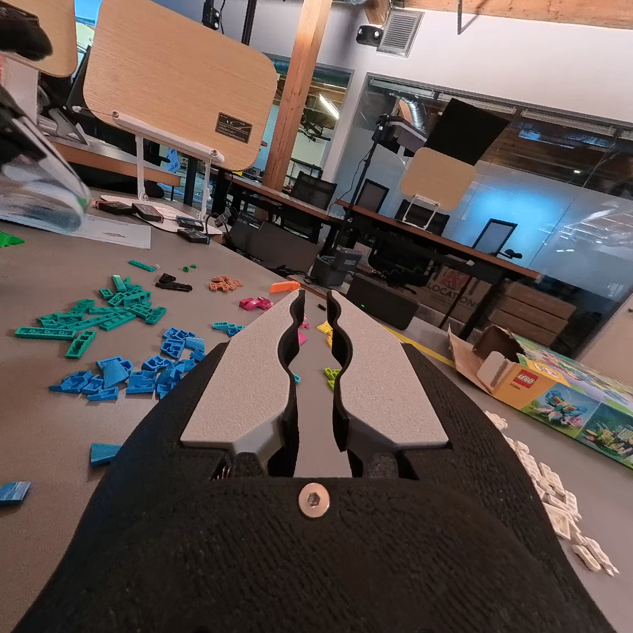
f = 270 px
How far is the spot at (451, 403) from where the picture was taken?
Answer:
74 millimetres
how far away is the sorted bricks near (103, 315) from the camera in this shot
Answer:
245 millimetres
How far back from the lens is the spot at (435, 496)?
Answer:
51 millimetres
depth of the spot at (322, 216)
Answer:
1730 millimetres
